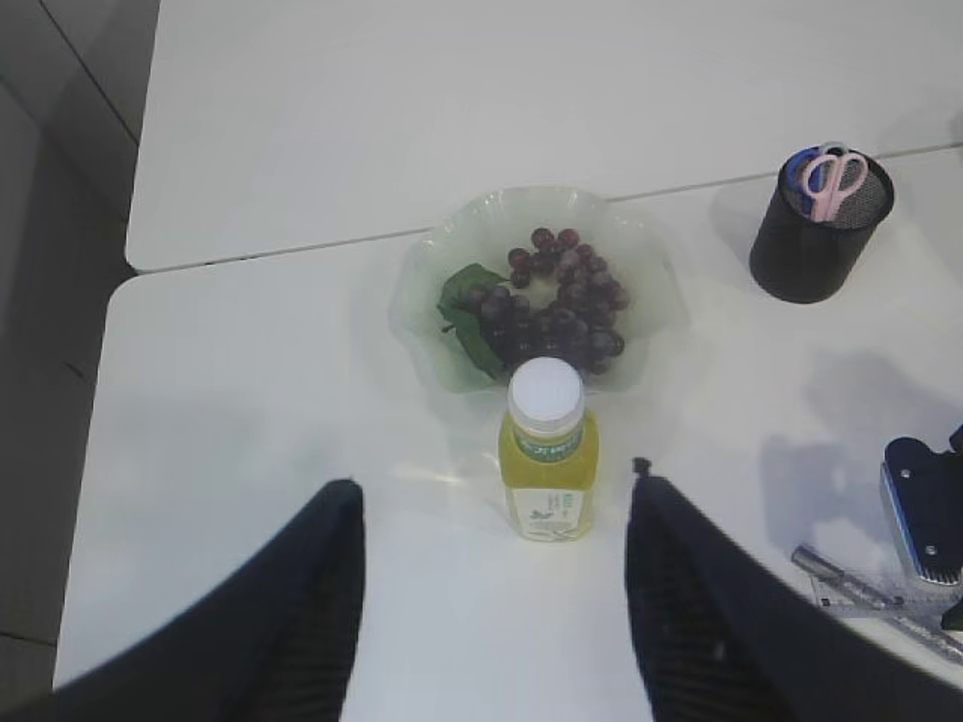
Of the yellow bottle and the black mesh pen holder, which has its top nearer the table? The one that's less tall is the black mesh pen holder.
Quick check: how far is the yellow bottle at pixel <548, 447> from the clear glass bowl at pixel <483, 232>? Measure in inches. The direct distance between the yellow bottle at pixel <548, 447> and the clear glass bowl at pixel <483, 232> works out to 11.6 inches.
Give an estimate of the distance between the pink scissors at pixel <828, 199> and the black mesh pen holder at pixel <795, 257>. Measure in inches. The straight-line distance between the pink scissors at pixel <828, 199> and the black mesh pen holder at pixel <795, 257> is 2.0 inches.
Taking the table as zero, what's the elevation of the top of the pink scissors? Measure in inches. Measured up from the table, the highest point of the pink scissors is at 4.5 inches.
